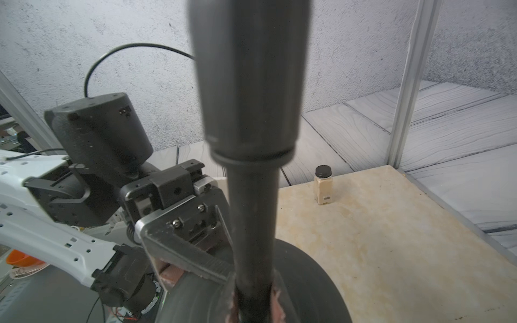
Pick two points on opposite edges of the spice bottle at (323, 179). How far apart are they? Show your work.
True size ≈ 11.2 cm
Endpoints: (323, 165), (323, 204)
Size in pixels = 204 − 165 = 39 px
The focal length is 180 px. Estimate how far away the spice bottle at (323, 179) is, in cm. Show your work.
Depth = focal length × true size ÷ size in pixels = 180 × 11.2 ÷ 39 = 51.7 cm
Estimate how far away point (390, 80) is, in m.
0.513
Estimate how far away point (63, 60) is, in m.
0.425
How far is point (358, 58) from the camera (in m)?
0.478
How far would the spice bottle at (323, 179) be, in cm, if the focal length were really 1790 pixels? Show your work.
Depth = focal length × true size ÷ size in pixels = 1790 × 11.2 ÷ 39 = 514.1 cm
